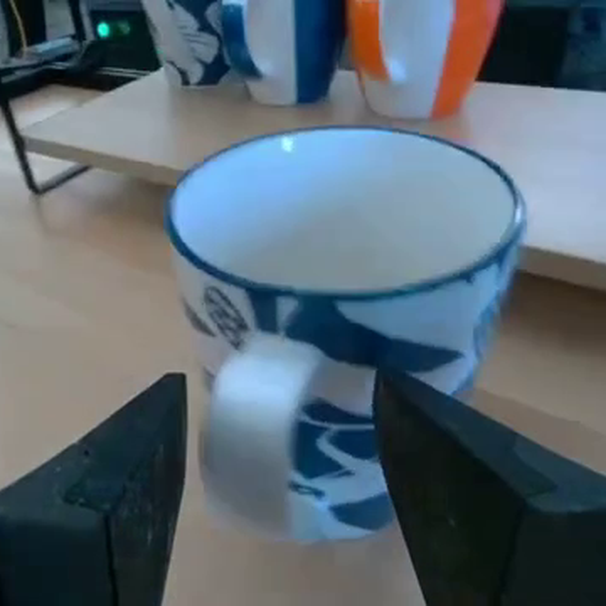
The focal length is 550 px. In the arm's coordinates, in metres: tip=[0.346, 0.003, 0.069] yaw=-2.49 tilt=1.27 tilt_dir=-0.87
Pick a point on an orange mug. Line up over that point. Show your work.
Orange mug: at (419, 39)
Where the gripper would land: (282, 396)
Gap right in the image ≈ 0.093 m
Gap up in the image ≈ 0.239 m
Image right, in the arm's axes = (cos(yaw), sin(yaw)) = (cos(-2.49), sin(-2.49)) = (-0.795, -0.606)
Image up, in the arm's axes = (-sin(yaw), cos(yaw)) = (0.606, -0.795)
Move = gap right × image right + gap up × image up = 0.093 × (-0.795, -0.606) + 0.239 × (0.606, -0.795) = (0.071, -0.246) m
Target = tip + move = (0.346, 0.003) + (0.071, -0.246) = (0.417, -0.243) m
Length of the move = √(0.071² + (-0.246)²) = 0.256 m
Lined up before moving (within 0.02 m)? 0.256 ≥ 0.02, so no
